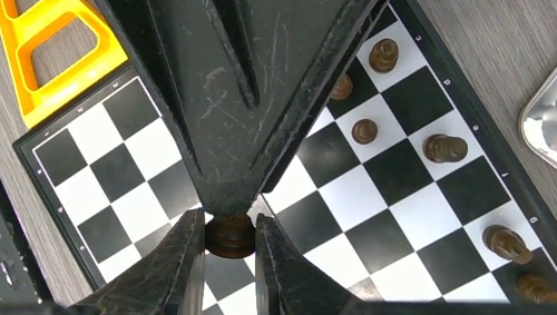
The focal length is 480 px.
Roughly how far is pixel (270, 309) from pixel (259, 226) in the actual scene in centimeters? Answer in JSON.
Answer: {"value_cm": 4.9}
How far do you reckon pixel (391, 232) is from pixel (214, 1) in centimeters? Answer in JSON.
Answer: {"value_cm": 23.5}
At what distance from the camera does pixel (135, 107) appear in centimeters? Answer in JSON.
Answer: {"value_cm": 32.3}
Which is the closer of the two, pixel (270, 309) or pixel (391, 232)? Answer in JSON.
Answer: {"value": "pixel (270, 309)"}
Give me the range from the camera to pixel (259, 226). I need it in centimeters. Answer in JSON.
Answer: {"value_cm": 13.0}
